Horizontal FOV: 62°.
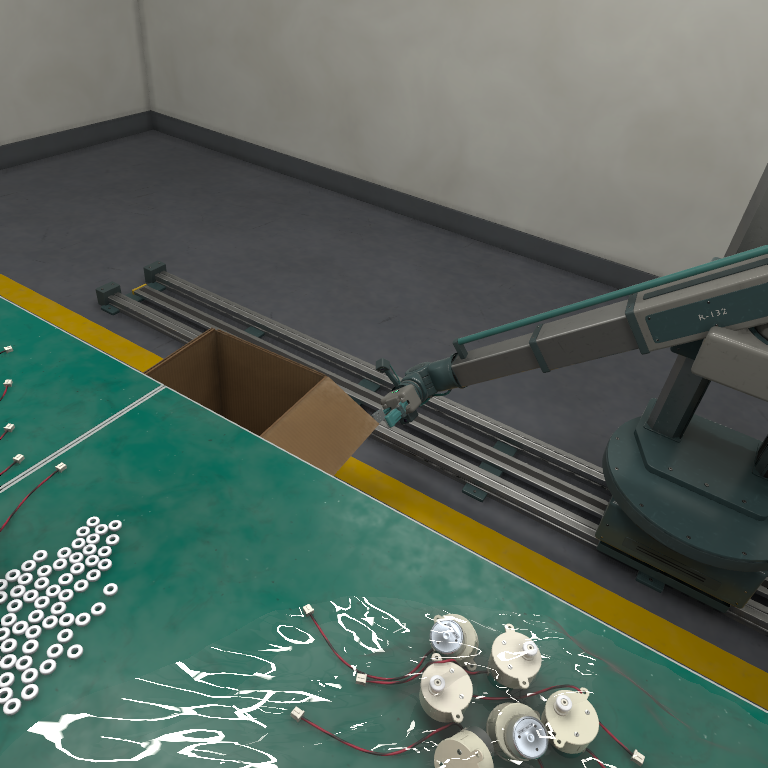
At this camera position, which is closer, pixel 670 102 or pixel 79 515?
pixel 79 515

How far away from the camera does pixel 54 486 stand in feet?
1.860

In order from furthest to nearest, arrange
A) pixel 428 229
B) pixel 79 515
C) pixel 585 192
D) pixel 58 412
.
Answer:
pixel 428 229, pixel 585 192, pixel 58 412, pixel 79 515

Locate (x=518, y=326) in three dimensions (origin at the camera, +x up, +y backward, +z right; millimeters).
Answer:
(119, -1330, 279)

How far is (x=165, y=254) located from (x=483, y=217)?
132.3cm

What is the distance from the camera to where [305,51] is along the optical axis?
9.278 feet

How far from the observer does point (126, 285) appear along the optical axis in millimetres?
2251

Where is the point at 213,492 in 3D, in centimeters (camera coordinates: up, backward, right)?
(-9.8, -57.9, -15.4)

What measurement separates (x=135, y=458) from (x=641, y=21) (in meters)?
2.254

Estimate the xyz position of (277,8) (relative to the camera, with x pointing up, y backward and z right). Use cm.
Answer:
(164.1, -279.8, -46.5)

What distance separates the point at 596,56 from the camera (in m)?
2.236

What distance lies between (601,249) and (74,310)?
196.3 centimetres

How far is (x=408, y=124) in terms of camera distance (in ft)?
8.982

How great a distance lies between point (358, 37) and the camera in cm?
266.6

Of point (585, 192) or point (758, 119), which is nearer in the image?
point (758, 119)

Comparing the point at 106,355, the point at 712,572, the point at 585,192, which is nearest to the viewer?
the point at 106,355

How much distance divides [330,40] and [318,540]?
2720 mm

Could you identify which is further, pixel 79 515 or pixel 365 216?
pixel 365 216

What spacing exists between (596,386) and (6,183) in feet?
8.597

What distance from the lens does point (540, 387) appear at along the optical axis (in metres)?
2.014

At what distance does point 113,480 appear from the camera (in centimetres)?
57.9

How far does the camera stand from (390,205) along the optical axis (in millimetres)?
2971

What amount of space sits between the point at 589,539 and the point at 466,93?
184.2 centimetres
